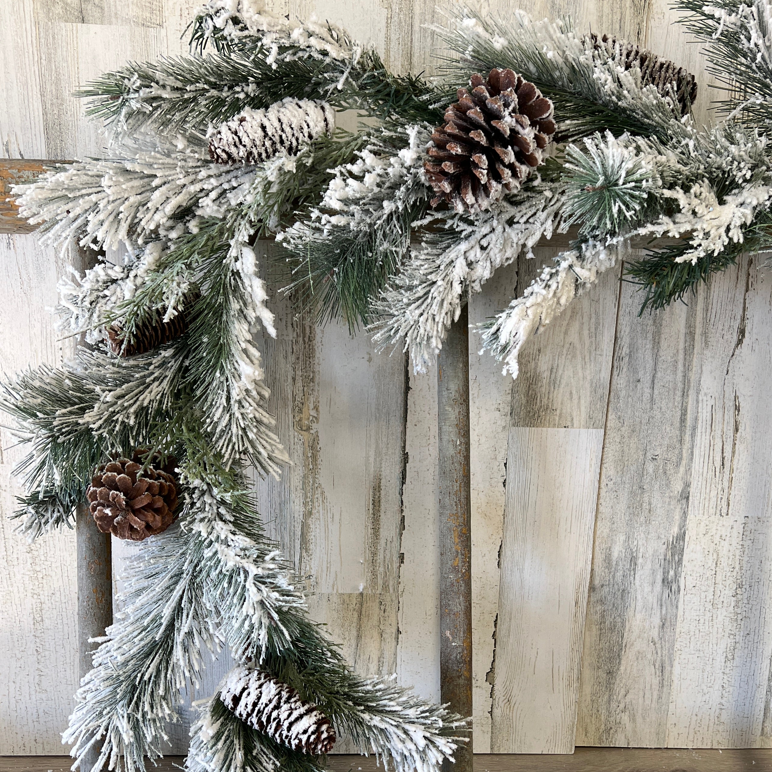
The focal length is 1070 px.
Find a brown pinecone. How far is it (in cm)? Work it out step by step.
Position in the image: (489, 141)
Opposite edges: (436, 207), (530, 83)
Apparent span = sqrt((530 - 436)^2 + (207 - 83)^2) = 156 px
True span: about 8.5 cm
Depth = focal length * true span / apparent span = 1070 * 8.5 / 156 = 58.3 cm
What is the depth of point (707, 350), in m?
0.756
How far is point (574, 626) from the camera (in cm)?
78.8
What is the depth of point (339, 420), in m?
0.753
